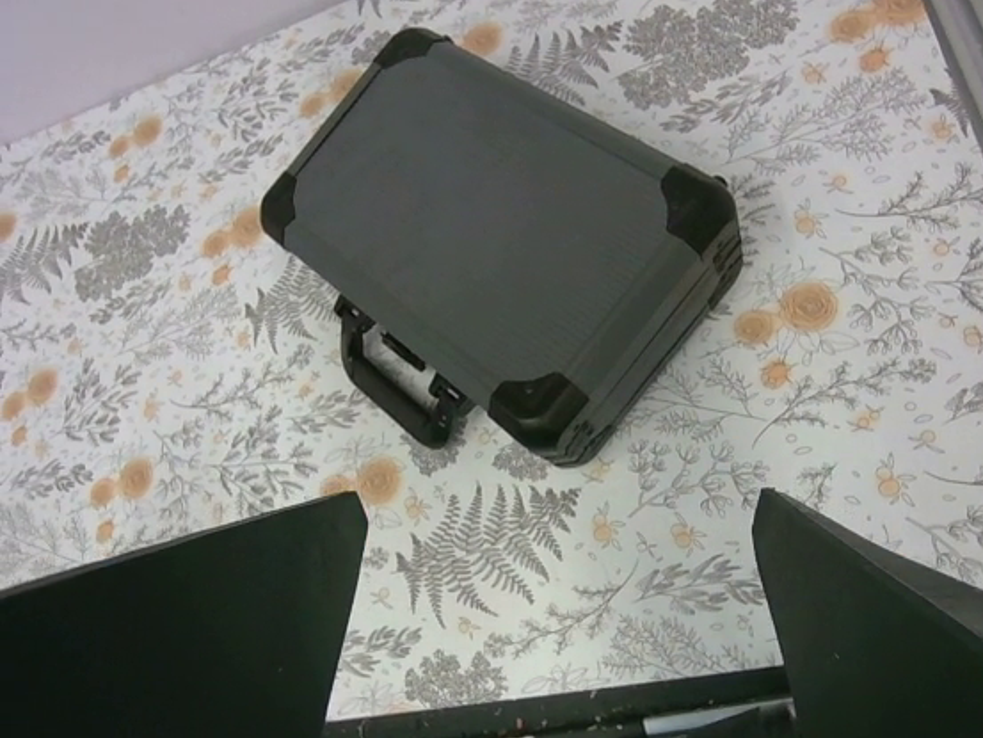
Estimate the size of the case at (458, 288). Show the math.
Physical size ≈ 27.3 cm
Endpoints: (371, 398), (595, 119)
Apparent size = √((595 − 371)² + (398 − 119)²) = 358 px
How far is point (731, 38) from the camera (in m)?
0.576
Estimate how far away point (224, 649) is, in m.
0.088
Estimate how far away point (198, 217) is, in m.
0.712
